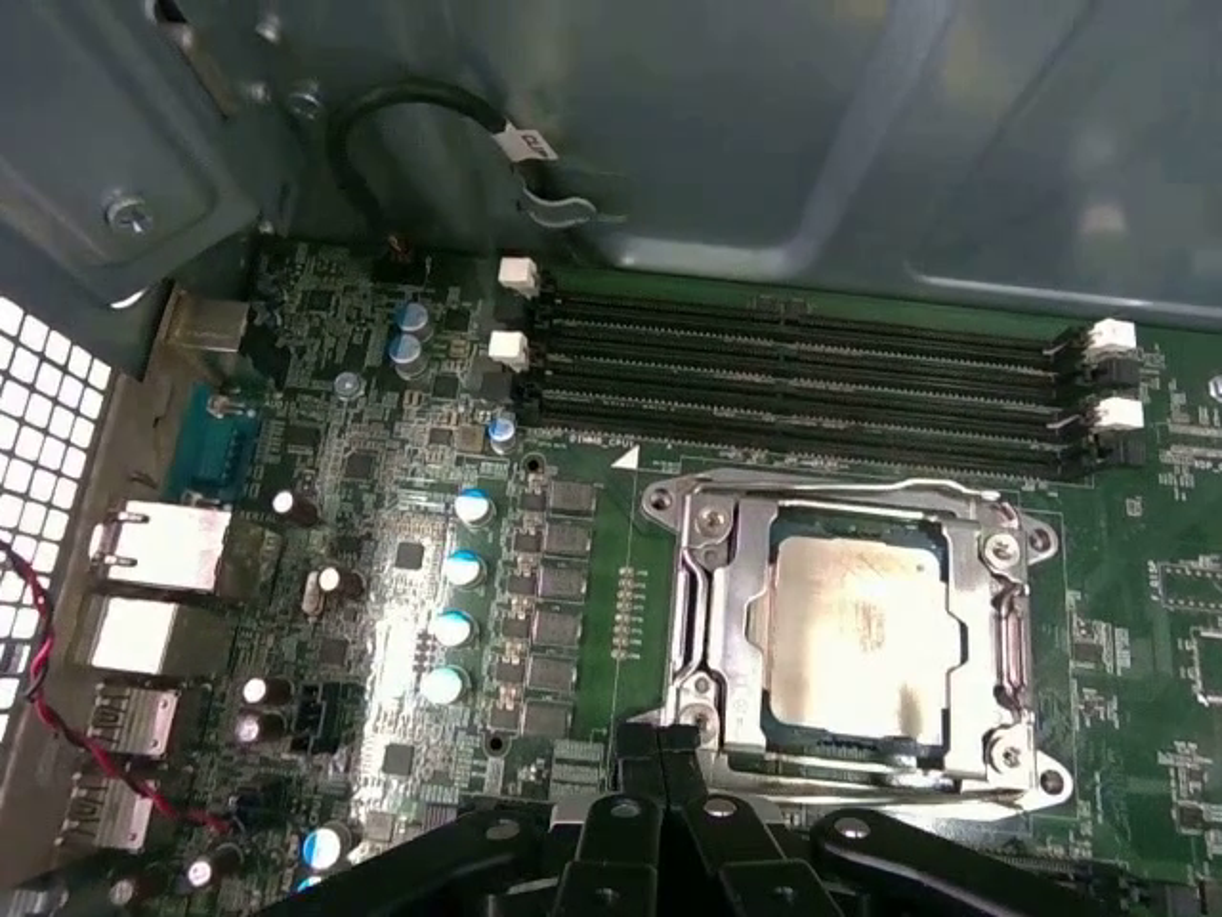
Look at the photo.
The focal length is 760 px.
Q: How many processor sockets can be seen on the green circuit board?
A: There is one processor socket.
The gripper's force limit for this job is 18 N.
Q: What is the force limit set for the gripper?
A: The gripper's force limit is 18 N.
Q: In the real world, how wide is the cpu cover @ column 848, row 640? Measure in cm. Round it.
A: 5
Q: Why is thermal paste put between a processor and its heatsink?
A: It fills tiny air gaps so that heat passes more easily from the processor to the heatsink.
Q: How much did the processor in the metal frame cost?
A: The photo can't tell that.
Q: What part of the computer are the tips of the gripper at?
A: The gripper tips are at the lower-left corner of the metal frame around the processor.
